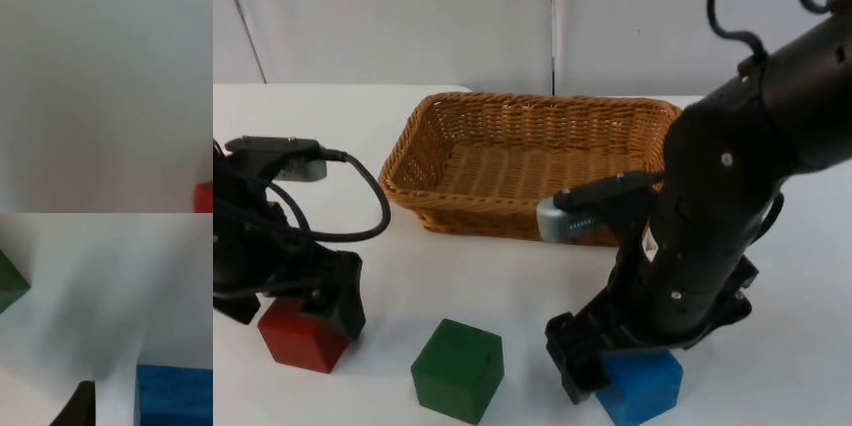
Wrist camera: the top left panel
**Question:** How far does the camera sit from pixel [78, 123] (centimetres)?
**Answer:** 13.4 centimetres

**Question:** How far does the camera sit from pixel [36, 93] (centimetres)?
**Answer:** 13.2 centimetres

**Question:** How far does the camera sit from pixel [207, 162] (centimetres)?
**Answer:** 14.0 centimetres

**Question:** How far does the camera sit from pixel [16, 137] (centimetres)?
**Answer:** 13.2 centimetres

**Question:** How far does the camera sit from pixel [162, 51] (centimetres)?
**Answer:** 13.5 centimetres

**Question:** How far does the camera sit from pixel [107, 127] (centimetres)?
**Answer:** 13.5 centimetres

